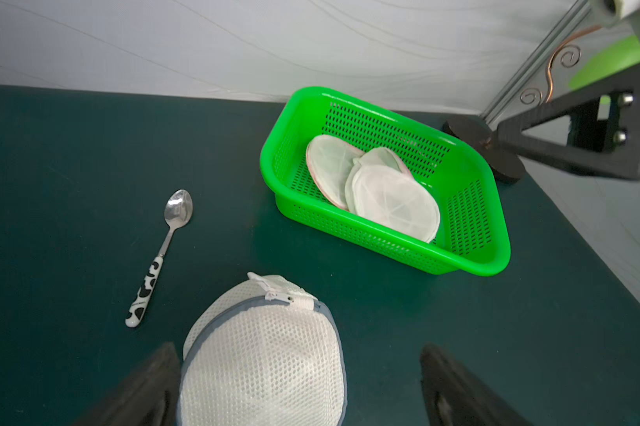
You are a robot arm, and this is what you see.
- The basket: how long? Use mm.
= 371
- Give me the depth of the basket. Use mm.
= 510
